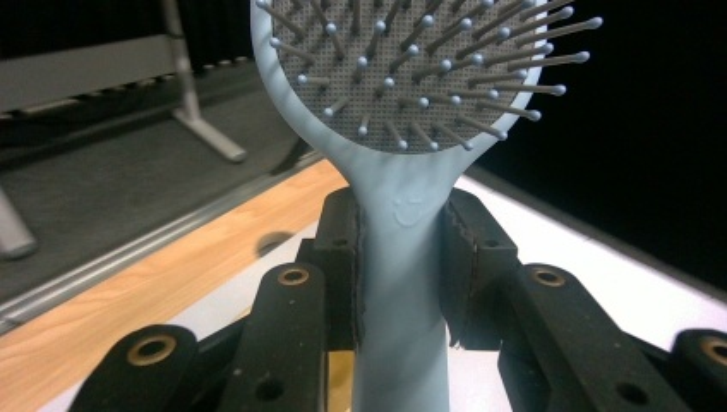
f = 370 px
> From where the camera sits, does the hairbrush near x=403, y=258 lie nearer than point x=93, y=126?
yep
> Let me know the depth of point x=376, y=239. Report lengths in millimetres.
roughly 92 mm
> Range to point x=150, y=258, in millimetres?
roughly 386 mm
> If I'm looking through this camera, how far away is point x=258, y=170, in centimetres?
roughly 150.0 cm
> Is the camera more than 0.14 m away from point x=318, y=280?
nope
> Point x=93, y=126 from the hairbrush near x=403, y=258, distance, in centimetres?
roughly 196.1 cm
